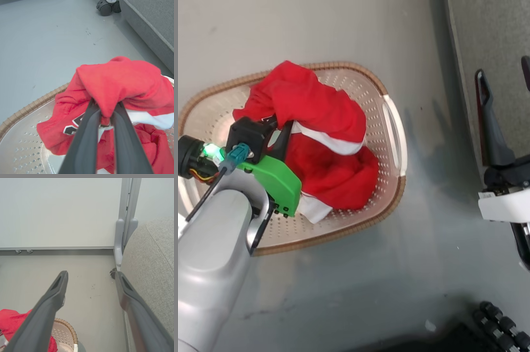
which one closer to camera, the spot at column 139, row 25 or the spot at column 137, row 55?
The spot at column 139, row 25.

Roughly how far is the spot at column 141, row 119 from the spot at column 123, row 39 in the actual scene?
0.395 metres.

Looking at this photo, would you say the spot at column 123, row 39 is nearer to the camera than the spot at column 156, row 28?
No.

